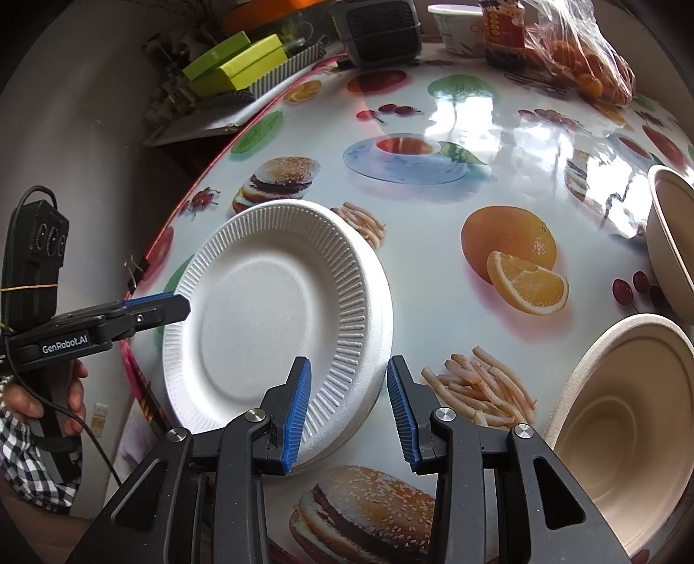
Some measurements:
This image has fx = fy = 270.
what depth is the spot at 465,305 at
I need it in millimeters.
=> 139 mm, roughly.
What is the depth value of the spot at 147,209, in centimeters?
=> 84.1 cm or so.
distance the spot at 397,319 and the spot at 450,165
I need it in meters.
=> The distance is about 0.130 m.
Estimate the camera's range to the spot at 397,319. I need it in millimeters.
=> That's 149 mm.
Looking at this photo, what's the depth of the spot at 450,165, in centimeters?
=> It's about 17.9 cm away.
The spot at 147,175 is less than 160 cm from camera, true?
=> Yep.
